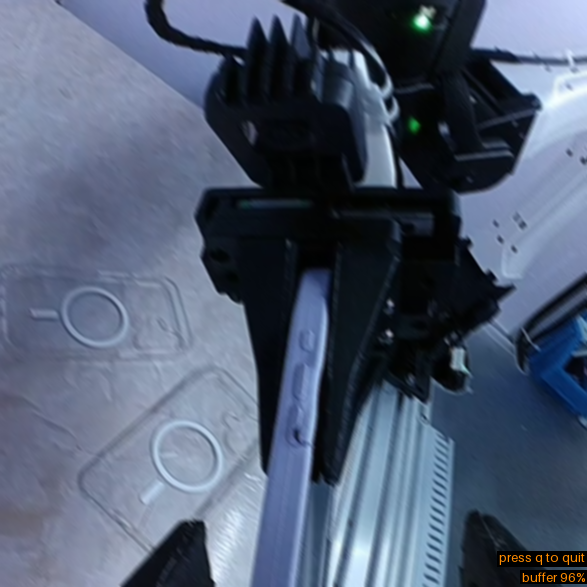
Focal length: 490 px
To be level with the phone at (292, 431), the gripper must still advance 3.9 cm.
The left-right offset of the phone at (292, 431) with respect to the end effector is 1.2 cm to the left.
